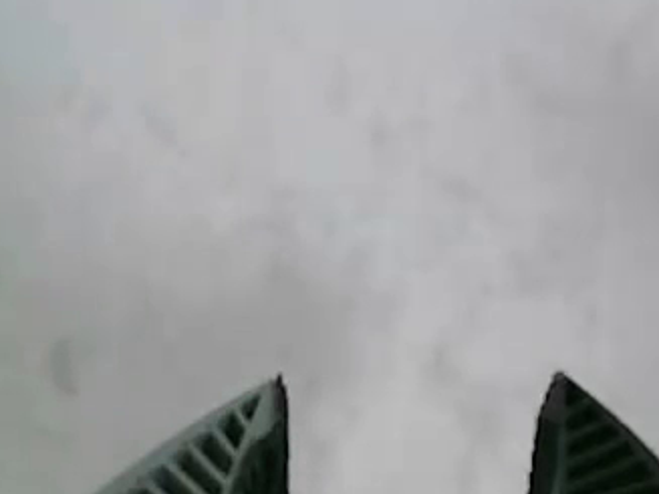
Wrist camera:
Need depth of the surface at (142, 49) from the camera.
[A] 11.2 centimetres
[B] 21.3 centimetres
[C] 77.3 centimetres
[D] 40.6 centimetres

B

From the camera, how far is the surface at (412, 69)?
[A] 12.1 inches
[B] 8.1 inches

B

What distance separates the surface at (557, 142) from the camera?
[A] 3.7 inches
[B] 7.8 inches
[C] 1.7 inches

B

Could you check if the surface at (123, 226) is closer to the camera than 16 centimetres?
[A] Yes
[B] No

B

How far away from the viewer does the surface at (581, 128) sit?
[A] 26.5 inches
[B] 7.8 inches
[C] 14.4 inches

B

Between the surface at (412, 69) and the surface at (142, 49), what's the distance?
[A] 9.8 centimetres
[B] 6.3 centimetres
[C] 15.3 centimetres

B

